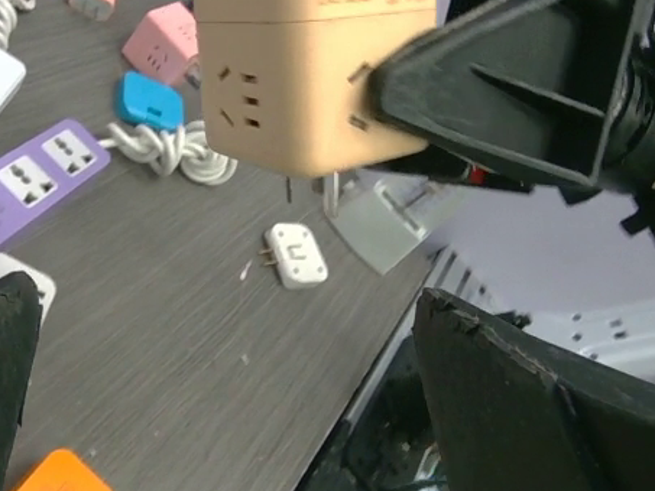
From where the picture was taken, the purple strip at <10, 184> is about 40.4 cm away.
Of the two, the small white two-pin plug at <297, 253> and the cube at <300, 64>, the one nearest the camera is the cube.
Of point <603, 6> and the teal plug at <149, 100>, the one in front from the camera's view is point <603, 6>.
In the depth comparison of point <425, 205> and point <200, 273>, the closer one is point <200, 273>.
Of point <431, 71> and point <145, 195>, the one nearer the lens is point <431, 71>.
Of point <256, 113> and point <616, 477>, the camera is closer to point <616, 477>.
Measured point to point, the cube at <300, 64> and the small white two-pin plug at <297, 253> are 45.7 cm apart.
